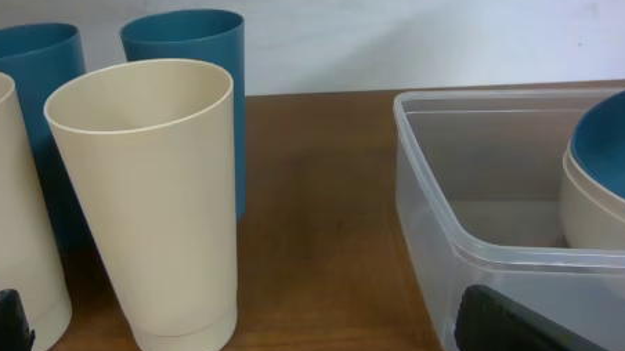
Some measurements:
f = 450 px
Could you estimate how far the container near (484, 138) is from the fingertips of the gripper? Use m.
roughly 0.332 metres
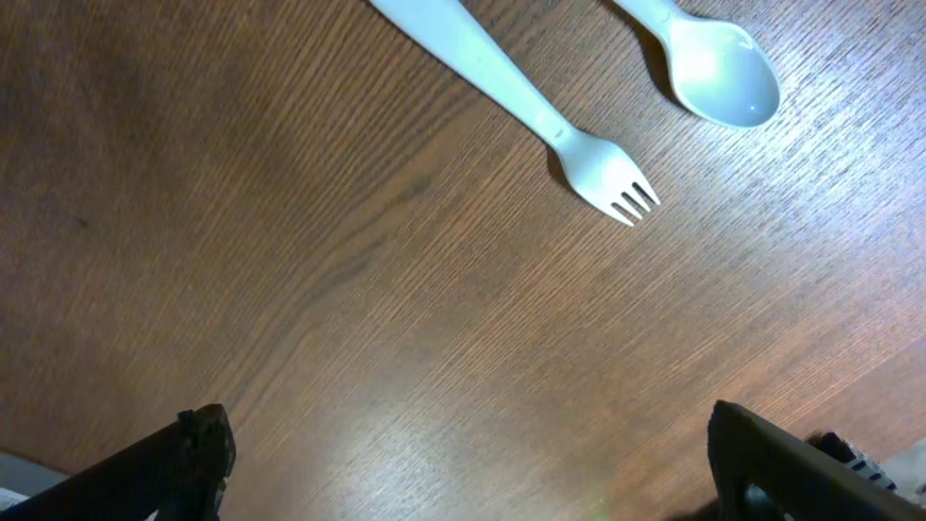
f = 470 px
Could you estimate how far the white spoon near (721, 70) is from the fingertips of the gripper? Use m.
roughly 0.177 metres
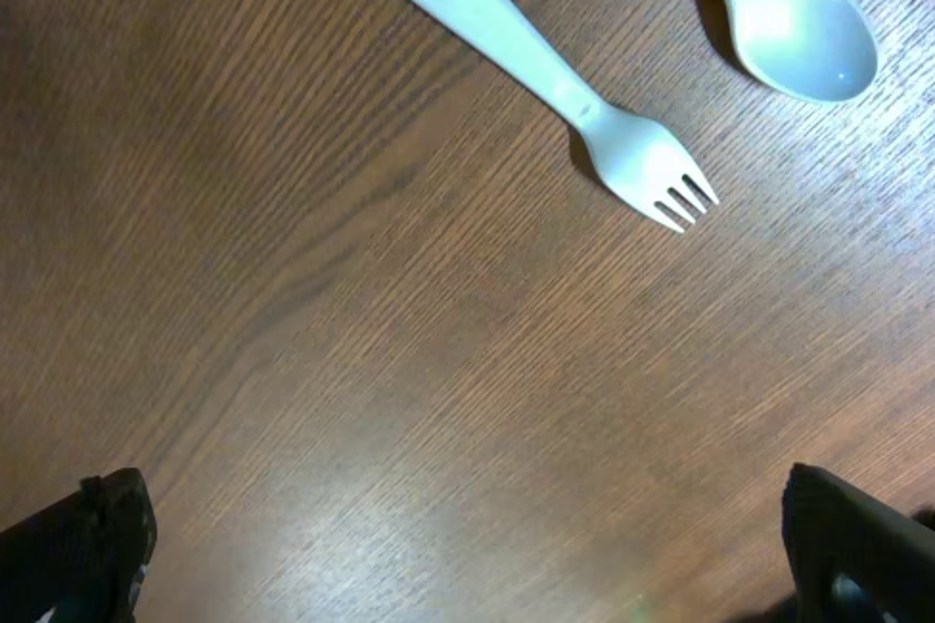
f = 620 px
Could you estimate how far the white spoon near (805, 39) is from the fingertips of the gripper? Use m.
roughly 0.177 metres
